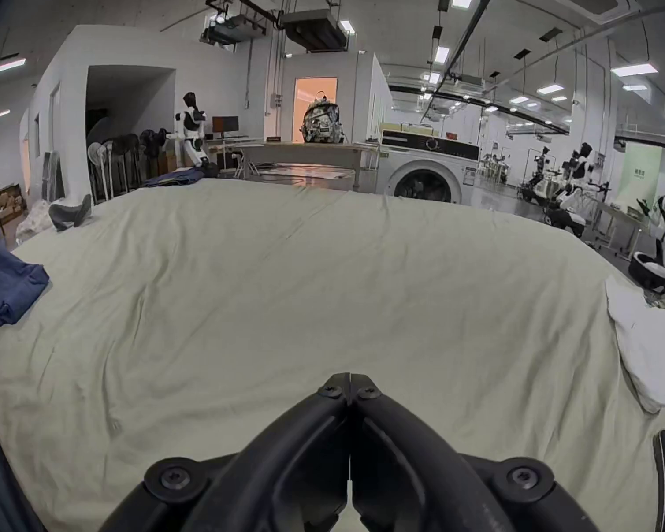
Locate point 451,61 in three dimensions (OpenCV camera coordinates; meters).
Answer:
(3.298, -5.912, 5.034)

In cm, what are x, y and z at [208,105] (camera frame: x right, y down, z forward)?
(-278.2, -349.3, 435.7)

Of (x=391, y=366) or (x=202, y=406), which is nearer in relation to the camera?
(x=202, y=406)

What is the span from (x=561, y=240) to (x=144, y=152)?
5.522 m

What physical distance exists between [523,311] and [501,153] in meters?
7.869

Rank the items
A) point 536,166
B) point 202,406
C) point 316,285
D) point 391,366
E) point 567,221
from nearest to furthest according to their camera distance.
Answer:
1. point 202,406
2. point 391,366
3. point 316,285
4. point 567,221
5. point 536,166

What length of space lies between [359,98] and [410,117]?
2.348 metres

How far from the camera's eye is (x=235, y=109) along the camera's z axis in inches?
200.15

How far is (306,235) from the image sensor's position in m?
0.521

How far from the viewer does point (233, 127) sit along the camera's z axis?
16.092ft

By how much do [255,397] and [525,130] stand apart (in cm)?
844.5

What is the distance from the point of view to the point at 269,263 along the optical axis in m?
0.412

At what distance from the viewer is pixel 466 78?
17.918 feet

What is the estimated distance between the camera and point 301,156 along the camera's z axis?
1.319 meters

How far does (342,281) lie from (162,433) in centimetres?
30.4

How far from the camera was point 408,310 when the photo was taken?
32.3cm

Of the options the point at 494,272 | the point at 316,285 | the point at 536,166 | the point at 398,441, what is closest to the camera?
the point at 398,441

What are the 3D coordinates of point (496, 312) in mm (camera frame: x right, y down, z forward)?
(241, 69, 313)

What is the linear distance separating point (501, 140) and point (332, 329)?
26.862 ft

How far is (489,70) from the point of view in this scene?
200.95 inches

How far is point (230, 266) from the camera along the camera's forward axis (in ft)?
1.310

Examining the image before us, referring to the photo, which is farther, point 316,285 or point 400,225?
point 400,225

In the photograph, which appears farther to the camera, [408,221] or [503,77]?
[503,77]
